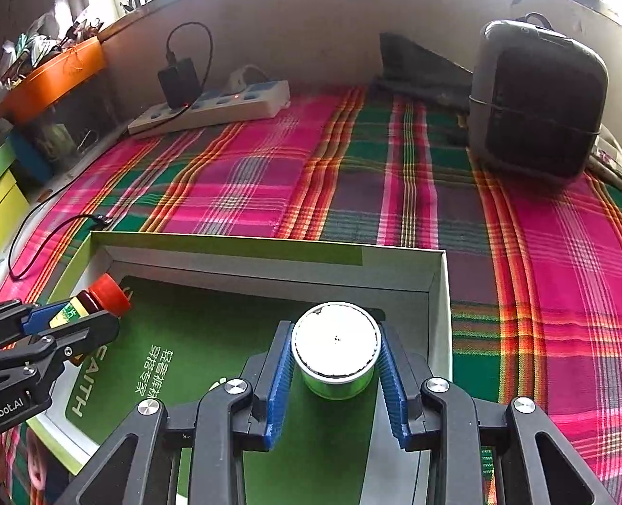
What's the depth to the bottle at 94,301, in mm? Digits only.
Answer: 136
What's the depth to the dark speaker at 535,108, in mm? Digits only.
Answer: 151
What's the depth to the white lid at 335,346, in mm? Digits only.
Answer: 106
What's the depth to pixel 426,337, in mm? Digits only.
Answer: 131
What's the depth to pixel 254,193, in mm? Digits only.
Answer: 229
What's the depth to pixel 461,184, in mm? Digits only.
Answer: 206
